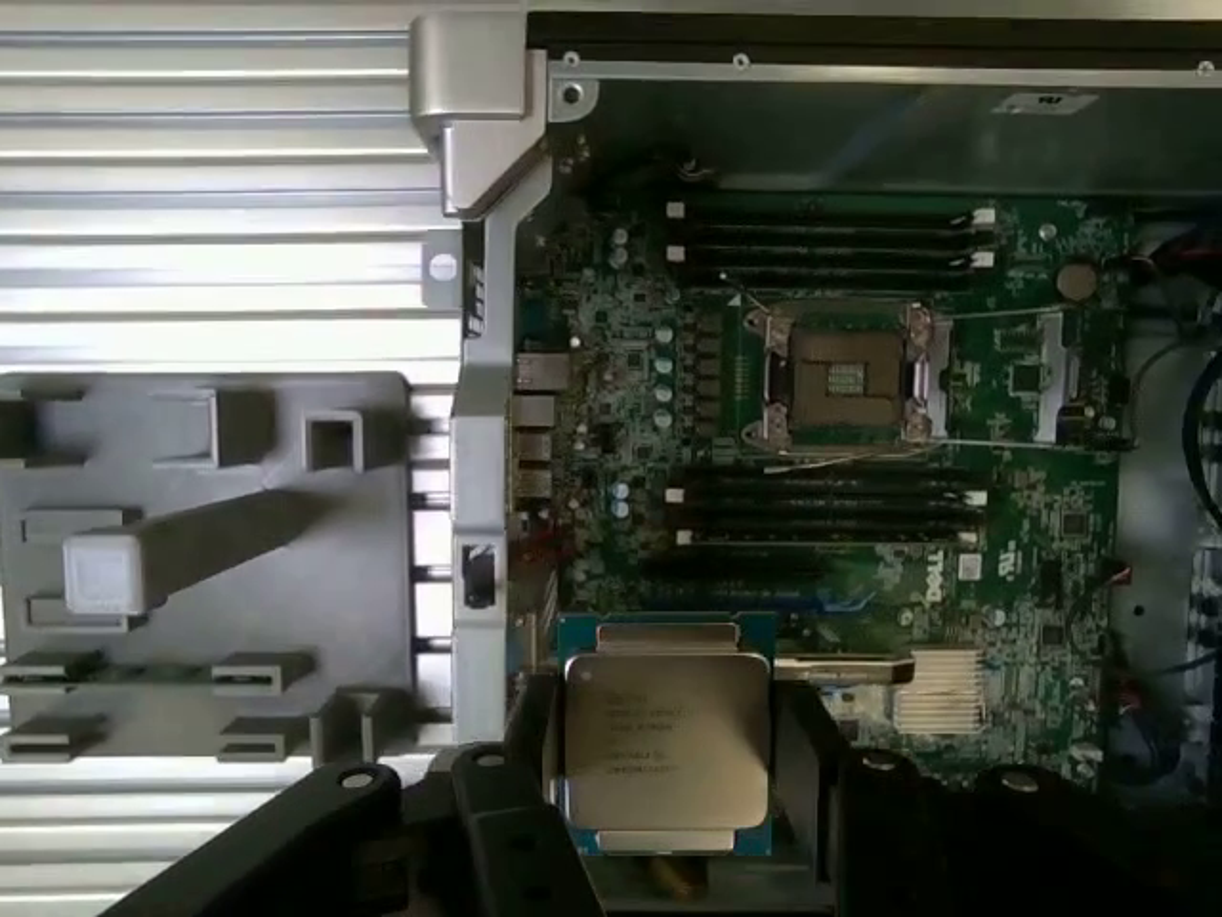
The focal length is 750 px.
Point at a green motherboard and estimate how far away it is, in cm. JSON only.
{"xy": [948, 530], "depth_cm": 37.6}
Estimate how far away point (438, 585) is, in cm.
40.6
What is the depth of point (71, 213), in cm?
38.8
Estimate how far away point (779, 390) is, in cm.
37.6
